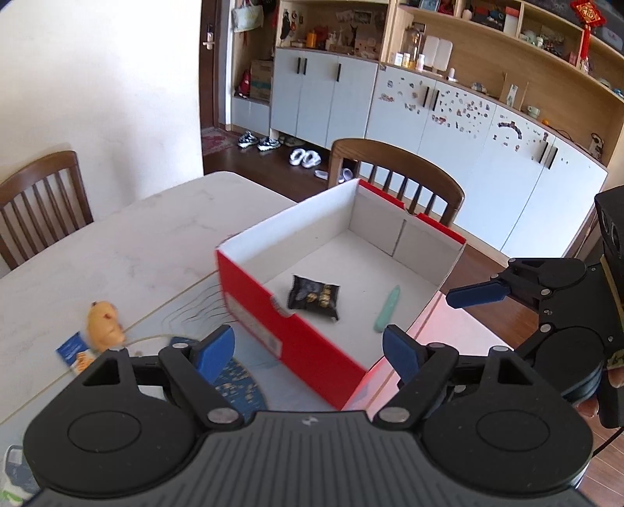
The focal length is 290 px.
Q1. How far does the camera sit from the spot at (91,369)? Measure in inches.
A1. 2.7 inches

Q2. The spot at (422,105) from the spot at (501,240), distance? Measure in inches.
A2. 41.3 inches

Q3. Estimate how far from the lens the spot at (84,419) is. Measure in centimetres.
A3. 4.6 centimetres

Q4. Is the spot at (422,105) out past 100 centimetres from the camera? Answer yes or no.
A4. Yes

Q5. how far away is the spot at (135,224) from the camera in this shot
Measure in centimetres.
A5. 49.3 centimetres

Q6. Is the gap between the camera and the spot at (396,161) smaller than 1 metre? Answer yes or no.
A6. Yes

